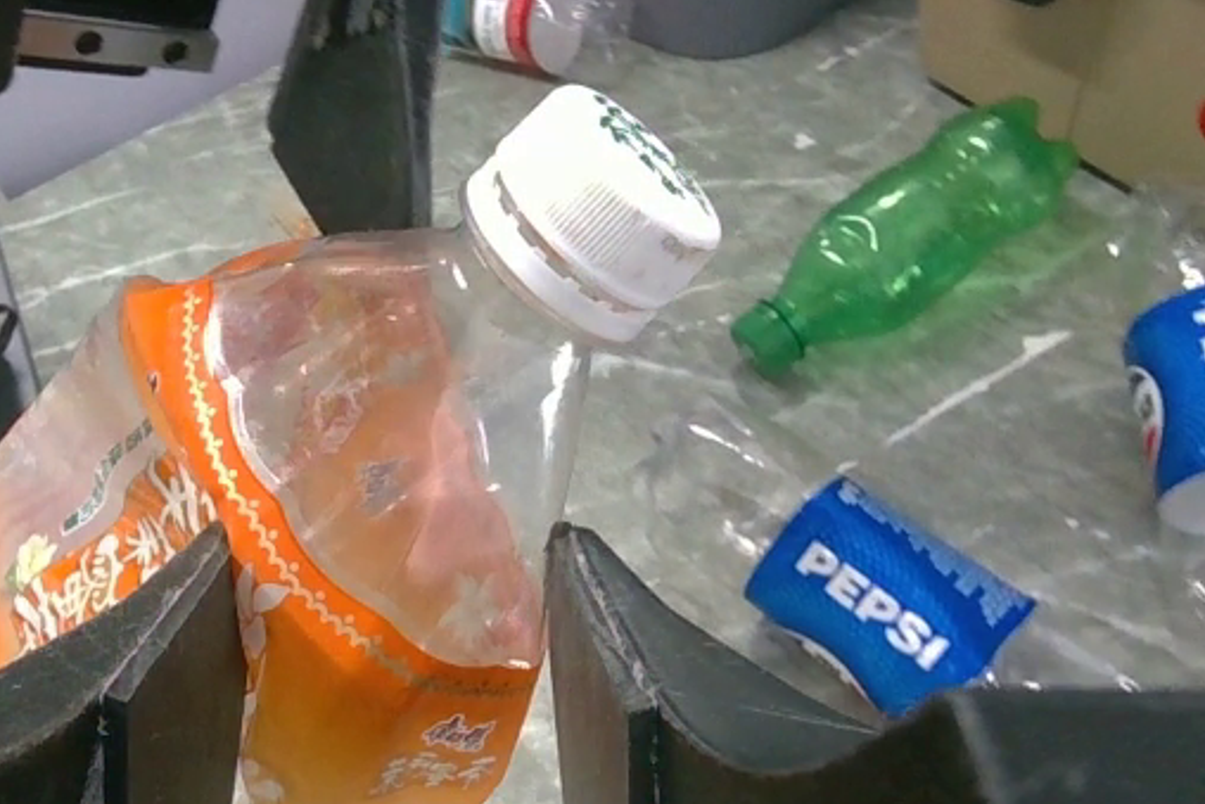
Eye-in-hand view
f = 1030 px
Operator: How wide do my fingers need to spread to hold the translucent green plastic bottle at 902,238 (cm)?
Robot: 5.6
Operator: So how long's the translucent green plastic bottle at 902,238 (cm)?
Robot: 15.2
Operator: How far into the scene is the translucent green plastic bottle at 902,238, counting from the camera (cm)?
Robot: 43.3
